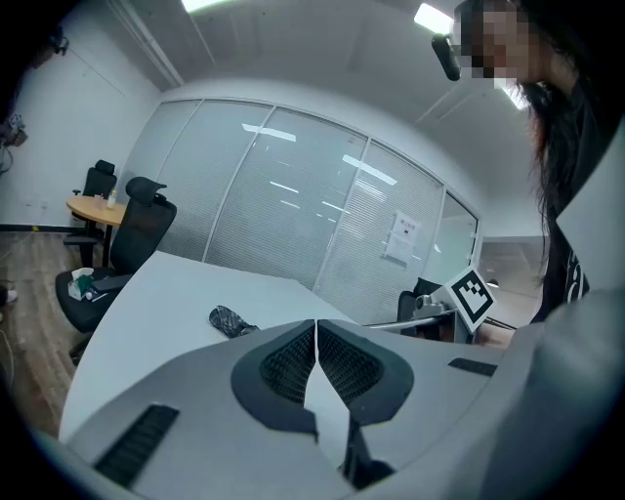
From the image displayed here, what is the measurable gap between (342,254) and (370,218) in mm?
441

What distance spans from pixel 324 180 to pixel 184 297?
1315 millimetres

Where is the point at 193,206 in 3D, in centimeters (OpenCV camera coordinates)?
(-117.3, -41.5, 118.3)

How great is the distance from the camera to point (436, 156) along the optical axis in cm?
139.1

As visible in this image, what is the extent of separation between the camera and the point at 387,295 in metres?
1.371

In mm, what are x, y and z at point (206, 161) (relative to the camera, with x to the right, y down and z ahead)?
(-1088, -888, 1175)

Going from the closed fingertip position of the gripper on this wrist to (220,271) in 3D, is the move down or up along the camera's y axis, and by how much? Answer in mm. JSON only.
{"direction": "down", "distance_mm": 76}

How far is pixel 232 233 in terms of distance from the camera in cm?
123.1

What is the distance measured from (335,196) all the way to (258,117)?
47.74 inches

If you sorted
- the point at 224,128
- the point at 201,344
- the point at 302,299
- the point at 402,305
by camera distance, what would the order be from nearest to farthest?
the point at 201,344 → the point at 302,299 → the point at 402,305 → the point at 224,128

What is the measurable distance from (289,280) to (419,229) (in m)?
1.419

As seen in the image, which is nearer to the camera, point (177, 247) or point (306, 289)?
point (306, 289)

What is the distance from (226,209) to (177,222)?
0.586m

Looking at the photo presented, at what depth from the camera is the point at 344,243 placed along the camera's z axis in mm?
1319

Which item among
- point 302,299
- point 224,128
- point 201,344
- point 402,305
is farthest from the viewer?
point 224,128

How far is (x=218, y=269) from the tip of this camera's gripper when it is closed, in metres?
0.863

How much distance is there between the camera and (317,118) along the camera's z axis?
1254 millimetres

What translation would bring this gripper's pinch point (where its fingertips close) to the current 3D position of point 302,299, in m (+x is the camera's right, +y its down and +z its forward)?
(-0.076, 0.250, 0.744)

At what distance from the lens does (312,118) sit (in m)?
1.250

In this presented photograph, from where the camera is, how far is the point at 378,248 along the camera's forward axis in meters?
1.346

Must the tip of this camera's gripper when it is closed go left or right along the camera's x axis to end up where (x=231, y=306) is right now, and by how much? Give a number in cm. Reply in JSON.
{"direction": "left", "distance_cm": 31.6}

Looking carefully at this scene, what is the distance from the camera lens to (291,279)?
3.919 ft

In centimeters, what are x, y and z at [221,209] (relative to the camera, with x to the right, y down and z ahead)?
(-85.4, -36.4, 121.0)

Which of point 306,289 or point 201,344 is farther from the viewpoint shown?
point 306,289

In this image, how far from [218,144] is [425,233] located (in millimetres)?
2401

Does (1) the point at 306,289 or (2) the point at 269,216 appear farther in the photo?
(2) the point at 269,216

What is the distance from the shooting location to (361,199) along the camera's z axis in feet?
4.326
